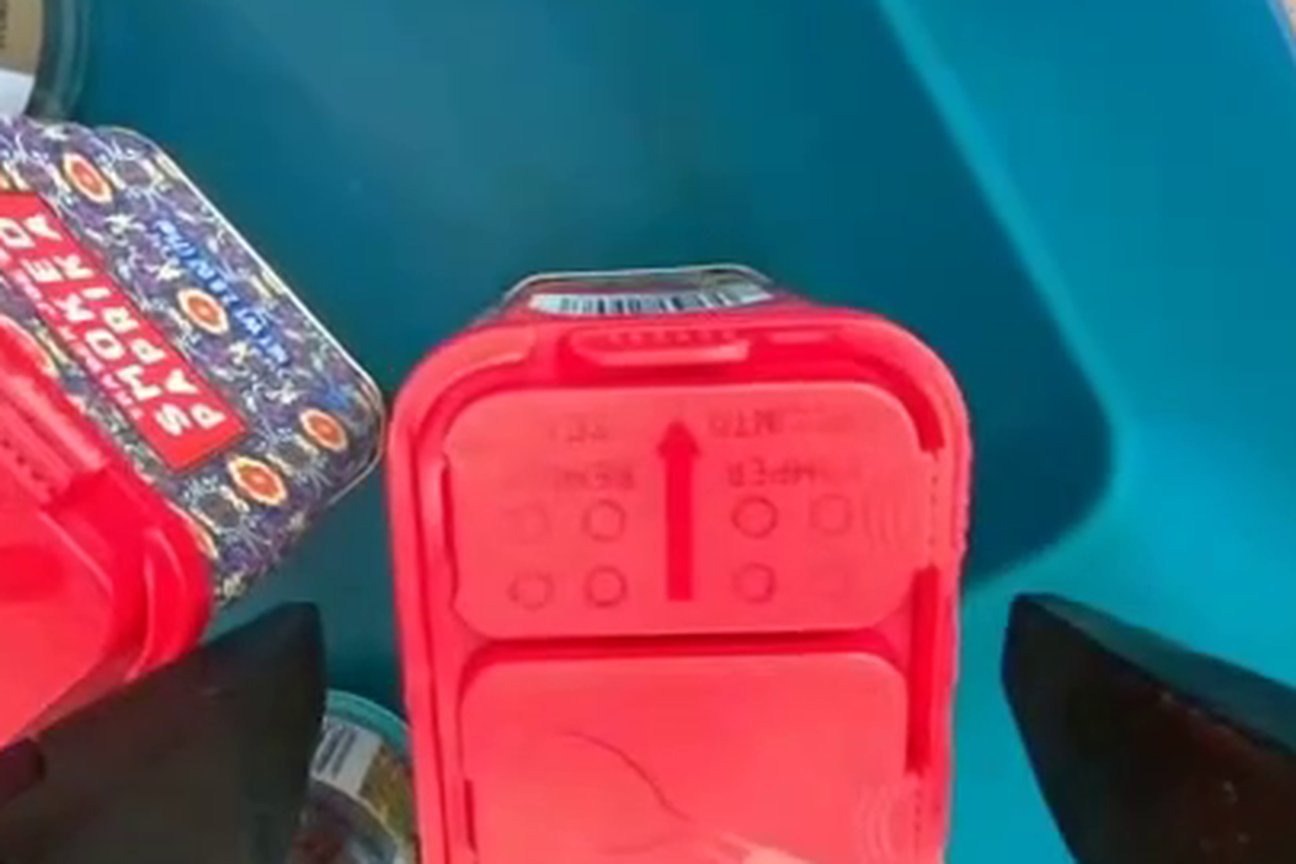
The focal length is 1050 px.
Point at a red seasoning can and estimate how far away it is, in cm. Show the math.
Pixel: (680, 712)
Endpoints: (401, 644), (955, 644)
Size in pixels = 955 - 401 = 554 px
True size ≈ 4.8 cm
Distance from the camera = focal length * true size / size in pixels = 1050 * 4.8 / 554 = 9.1 cm
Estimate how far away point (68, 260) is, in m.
0.104
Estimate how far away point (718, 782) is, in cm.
9.2
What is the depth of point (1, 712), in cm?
9.1
